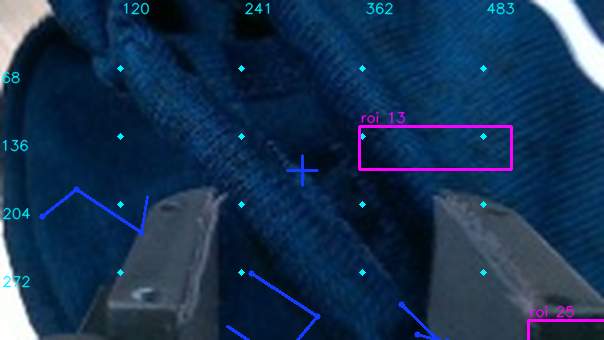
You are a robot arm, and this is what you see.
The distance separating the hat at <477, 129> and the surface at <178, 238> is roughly 3.3 inches.
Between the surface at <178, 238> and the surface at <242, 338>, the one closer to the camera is the surface at <178, 238>.
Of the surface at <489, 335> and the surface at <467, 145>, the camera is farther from the surface at <467, 145>.
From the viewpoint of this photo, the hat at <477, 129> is 5.9 inches away.
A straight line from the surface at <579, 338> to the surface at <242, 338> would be 3.4 inches long.
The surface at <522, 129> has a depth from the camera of 6.0 inches.
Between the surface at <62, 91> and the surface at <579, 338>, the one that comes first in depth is the surface at <579, 338>.
